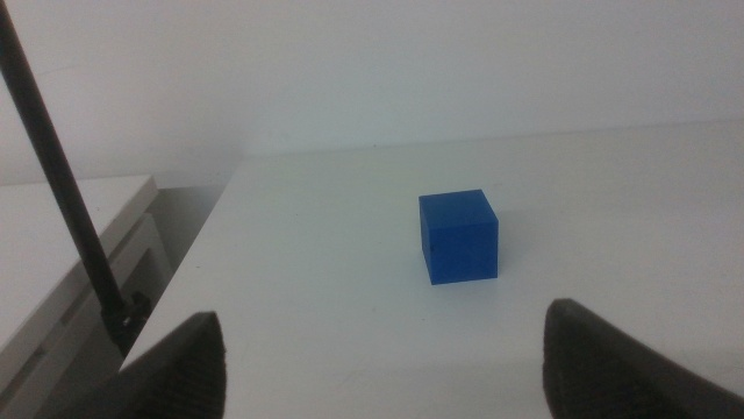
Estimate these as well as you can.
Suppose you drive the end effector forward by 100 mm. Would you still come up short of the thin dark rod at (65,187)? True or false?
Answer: true
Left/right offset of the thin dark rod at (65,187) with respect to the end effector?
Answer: 261 mm left
